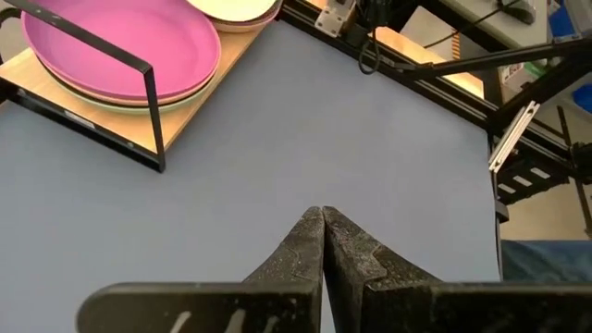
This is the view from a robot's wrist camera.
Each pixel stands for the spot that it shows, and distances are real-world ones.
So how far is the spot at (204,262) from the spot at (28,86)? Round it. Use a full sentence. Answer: From the spot at (204,262) to the spot at (28,86) it is 27 cm.
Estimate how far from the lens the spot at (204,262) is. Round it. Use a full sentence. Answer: The z-distance from the camera to the spot at (204,262) is 34 cm.
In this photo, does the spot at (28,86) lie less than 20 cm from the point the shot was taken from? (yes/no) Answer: no
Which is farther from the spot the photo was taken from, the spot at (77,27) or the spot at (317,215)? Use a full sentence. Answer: In this photo, of the spot at (77,27) and the spot at (317,215), the more distant one is the spot at (77,27).
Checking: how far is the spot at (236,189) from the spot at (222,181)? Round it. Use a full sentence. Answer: The real-world distance between the spot at (236,189) and the spot at (222,181) is approximately 2 cm.
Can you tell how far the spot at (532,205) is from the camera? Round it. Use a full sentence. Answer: Measured from the camera, the spot at (532,205) is 175 cm away.
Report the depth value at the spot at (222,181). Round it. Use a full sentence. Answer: Along the camera's viewing axis, the spot at (222,181) is 40 cm out.
